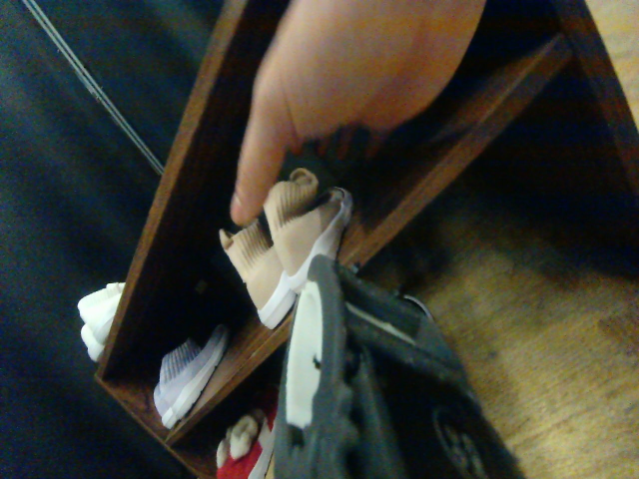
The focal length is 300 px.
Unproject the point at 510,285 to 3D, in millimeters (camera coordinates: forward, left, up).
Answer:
(223, -166, -51)

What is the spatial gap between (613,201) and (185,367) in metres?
0.393

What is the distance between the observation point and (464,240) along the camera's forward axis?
0.929 feet

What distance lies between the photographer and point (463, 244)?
0.282 meters

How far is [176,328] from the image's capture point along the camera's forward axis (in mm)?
389

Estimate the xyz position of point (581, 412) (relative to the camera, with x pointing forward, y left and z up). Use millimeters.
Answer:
(153, -156, -105)

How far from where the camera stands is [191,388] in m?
0.312

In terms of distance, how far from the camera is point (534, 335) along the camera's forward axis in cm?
19.2

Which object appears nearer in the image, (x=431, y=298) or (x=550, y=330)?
(x=550, y=330)

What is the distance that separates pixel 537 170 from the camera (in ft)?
0.694

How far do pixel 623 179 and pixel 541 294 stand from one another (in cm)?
9.6

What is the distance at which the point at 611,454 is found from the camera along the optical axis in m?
0.134

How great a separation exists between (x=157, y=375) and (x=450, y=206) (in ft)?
1.368

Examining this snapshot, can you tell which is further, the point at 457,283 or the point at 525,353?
the point at 457,283

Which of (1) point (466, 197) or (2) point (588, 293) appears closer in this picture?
(2) point (588, 293)

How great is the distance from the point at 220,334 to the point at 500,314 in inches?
11.25

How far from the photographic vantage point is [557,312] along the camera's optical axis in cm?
18.9

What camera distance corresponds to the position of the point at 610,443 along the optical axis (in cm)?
13.7

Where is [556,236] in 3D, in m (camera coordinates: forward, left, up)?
(0.216, -0.197, -0.012)

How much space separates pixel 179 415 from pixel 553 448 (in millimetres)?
321

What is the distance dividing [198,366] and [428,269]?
27.4 centimetres
